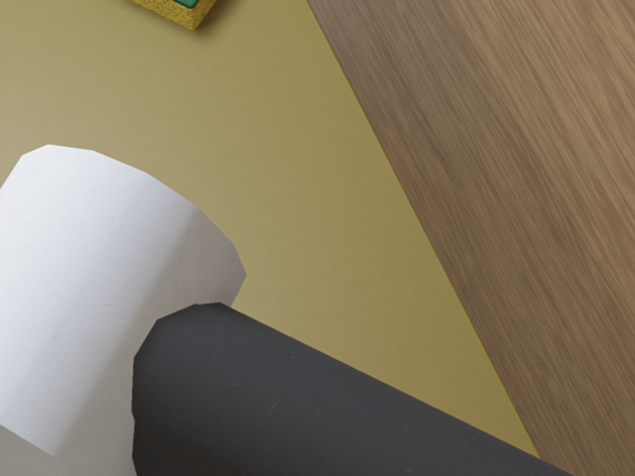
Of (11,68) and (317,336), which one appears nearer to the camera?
(317,336)

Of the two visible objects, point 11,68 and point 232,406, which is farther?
point 11,68

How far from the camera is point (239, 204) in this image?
1390 mm

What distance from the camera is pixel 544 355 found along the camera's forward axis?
1.794m

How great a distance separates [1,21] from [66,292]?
2.974 feet

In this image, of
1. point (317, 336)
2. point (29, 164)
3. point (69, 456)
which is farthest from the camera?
point (317, 336)

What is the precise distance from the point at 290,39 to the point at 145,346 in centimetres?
87.8

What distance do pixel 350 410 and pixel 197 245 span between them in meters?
0.083

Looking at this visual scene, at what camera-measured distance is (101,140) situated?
1417 mm

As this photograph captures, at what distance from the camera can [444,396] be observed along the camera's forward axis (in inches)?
51.73

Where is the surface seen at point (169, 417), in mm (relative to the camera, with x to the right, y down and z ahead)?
(-53, 64, 612)

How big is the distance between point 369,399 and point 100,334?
0.330ft

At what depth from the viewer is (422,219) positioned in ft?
6.778

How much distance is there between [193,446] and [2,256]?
3.83 inches

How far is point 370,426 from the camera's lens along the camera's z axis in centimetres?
61.6

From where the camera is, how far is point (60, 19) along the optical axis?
147.4 cm

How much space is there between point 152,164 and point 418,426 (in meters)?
0.812

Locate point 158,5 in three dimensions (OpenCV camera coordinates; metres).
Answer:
(-0.135, -0.198, 1.464)

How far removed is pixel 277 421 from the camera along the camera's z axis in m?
0.612

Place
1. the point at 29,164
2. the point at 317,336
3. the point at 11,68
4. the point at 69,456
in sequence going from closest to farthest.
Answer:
the point at 69,456, the point at 29,164, the point at 317,336, the point at 11,68

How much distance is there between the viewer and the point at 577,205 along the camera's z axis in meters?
1.548

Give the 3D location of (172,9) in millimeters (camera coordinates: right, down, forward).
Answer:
(-123, -194, 1457)
